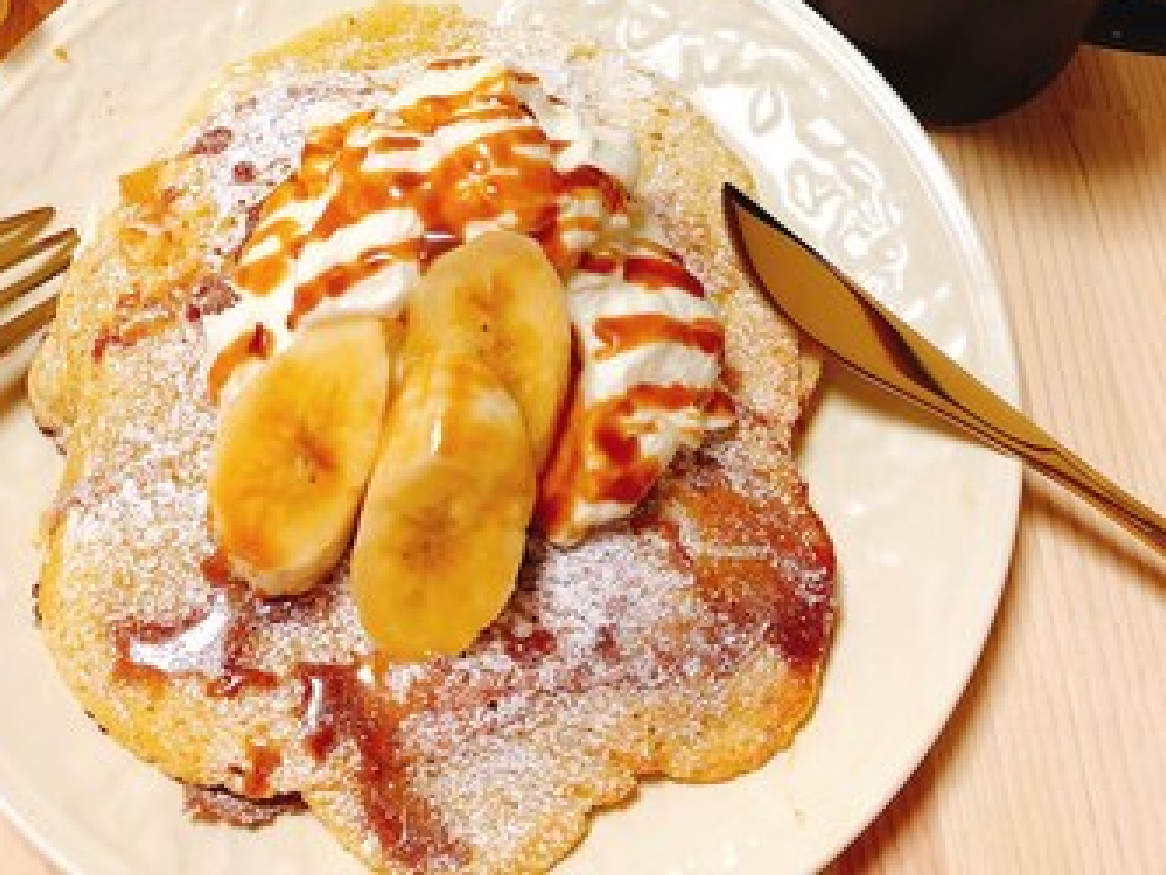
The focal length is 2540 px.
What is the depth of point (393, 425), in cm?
46.6
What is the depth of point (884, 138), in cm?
54.0
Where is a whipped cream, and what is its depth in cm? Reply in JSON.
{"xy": [467, 194], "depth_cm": 48.4}
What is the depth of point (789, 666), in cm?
49.0
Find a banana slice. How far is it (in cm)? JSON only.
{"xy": [442, 509], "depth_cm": 46.2}
